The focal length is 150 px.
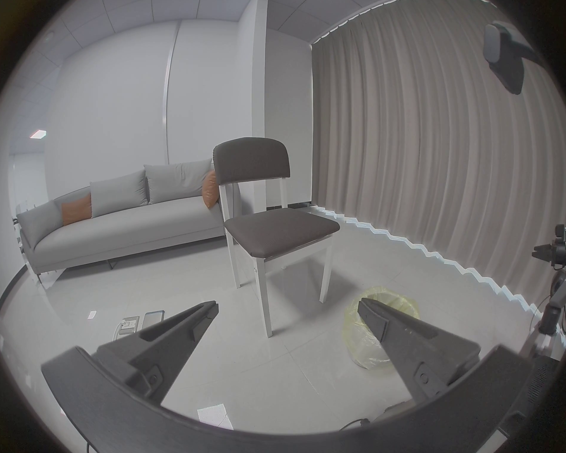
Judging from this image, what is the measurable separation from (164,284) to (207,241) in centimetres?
65.2

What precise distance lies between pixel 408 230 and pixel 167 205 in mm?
2311

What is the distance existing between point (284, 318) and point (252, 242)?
45.6 centimetres

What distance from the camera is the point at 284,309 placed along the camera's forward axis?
0.723 m

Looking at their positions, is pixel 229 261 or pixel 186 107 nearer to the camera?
pixel 229 261

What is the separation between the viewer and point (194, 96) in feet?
4.243

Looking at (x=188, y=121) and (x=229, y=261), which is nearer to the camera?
(x=229, y=261)

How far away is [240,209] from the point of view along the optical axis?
1281 millimetres

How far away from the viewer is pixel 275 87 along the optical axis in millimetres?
1678

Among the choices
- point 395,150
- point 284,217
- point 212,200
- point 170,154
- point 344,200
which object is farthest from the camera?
point 344,200

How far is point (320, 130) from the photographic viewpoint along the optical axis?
80.55 inches

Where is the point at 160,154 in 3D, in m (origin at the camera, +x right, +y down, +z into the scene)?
(-1.401, -0.820, 1.365)

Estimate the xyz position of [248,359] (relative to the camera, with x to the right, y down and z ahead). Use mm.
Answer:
(-136, 518, 475)

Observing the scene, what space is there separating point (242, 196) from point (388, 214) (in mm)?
1606

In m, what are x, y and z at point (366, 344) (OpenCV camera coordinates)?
(0.236, 0.332, 0.332)

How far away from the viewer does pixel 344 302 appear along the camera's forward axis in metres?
0.740

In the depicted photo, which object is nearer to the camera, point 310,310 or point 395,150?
point 310,310

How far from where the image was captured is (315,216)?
0.685 meters

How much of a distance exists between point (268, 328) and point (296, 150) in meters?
2.244

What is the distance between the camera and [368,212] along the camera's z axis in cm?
169.9

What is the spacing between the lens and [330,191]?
2123 millimetres

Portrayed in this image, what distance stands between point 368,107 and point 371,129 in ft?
0.858

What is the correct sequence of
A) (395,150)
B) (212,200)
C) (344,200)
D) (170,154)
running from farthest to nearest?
(344,200), (170,154), (395,150), (212,200)
